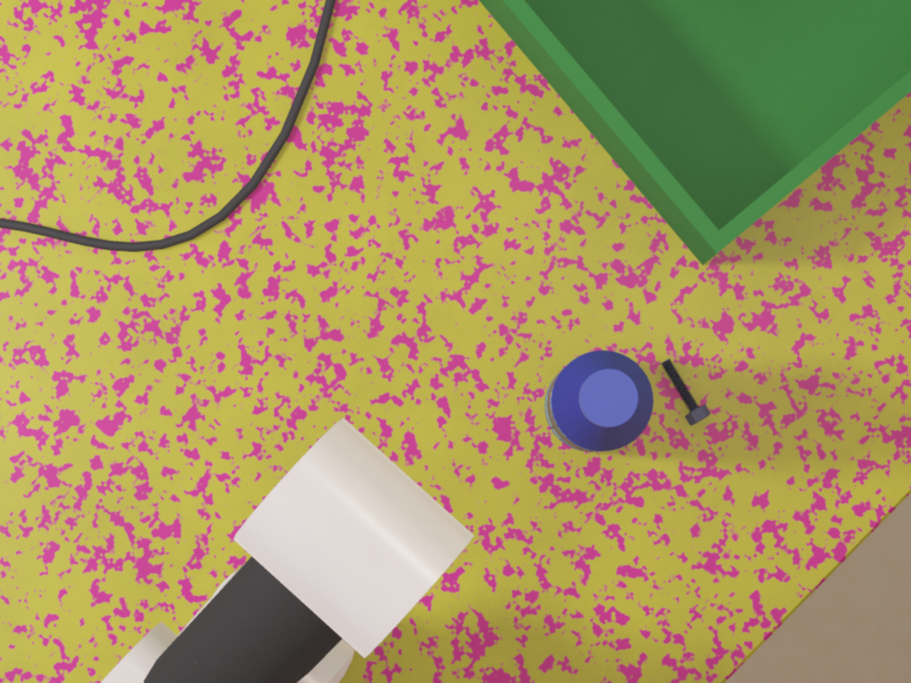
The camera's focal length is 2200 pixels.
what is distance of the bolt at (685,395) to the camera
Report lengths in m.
1.3 m
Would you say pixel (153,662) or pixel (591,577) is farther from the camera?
pixel (591,577)
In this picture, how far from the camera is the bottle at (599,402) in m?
1.1 m
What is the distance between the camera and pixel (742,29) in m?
1.3 m
